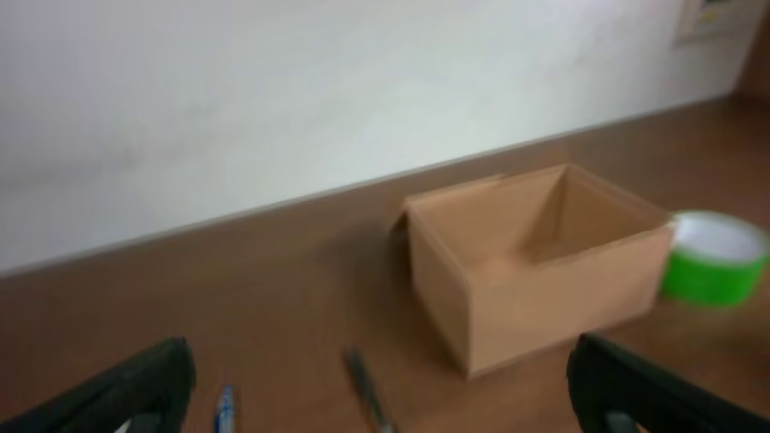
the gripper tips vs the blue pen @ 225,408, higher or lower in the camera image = higher
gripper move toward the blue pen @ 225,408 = left 13.6 cm, down 21.9 cm, forward 15.4 cm
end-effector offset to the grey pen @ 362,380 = left 2.0 cm, down 20.8 cm, forward 17.4 cm
